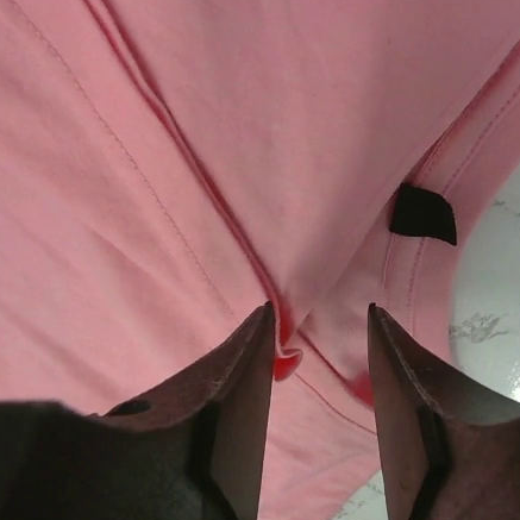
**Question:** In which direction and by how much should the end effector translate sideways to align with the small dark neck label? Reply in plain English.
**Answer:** For the small dark neck label: 3.1 cm to the right.

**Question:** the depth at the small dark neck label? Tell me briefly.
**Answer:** Depth: 13.8 cm.

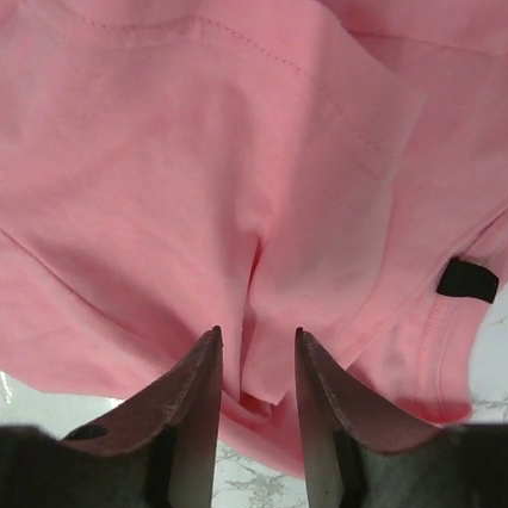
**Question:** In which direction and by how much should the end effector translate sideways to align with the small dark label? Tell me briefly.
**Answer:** For the small dark label: 8.0 cm to the right.

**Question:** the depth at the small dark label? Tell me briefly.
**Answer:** Depth: 17.7 cm.

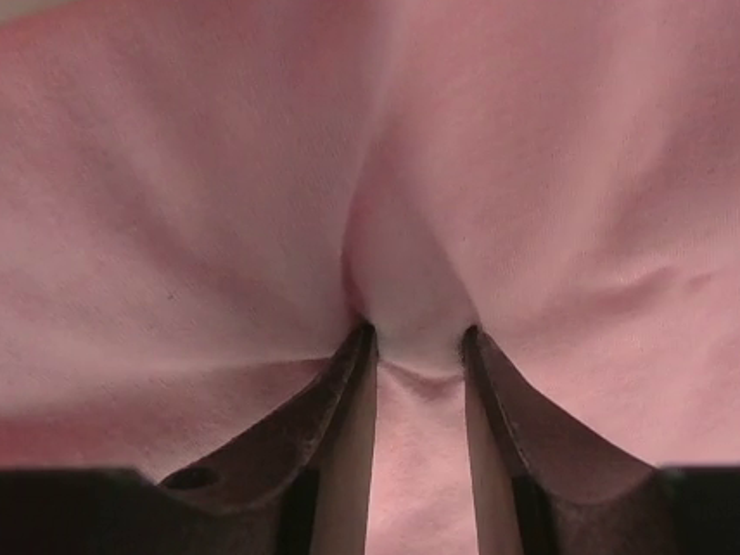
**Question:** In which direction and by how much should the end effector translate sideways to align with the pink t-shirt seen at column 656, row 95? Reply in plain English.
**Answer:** For the pink t-shirt seen at column 656, row 95: 5.0 cm to the right.

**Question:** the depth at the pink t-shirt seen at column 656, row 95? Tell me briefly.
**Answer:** Depth: 14.1 cm.

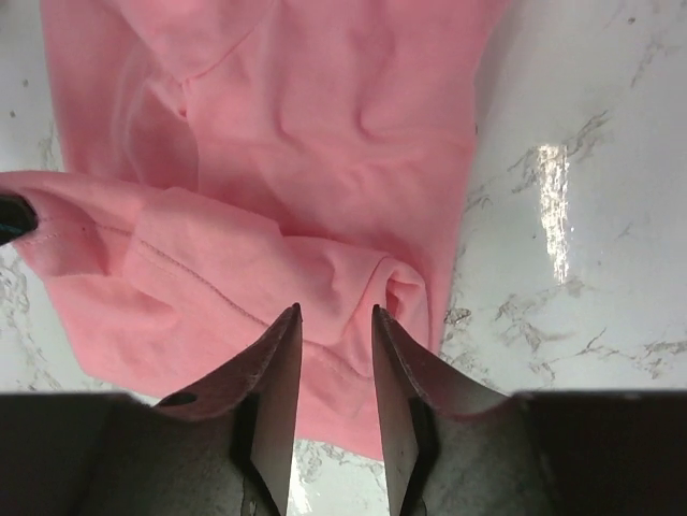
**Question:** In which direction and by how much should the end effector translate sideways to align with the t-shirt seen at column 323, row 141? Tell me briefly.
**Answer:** For the t-shirt: 0.5 cm to the left.

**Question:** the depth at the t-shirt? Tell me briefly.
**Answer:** Depth: 17.1 cm.

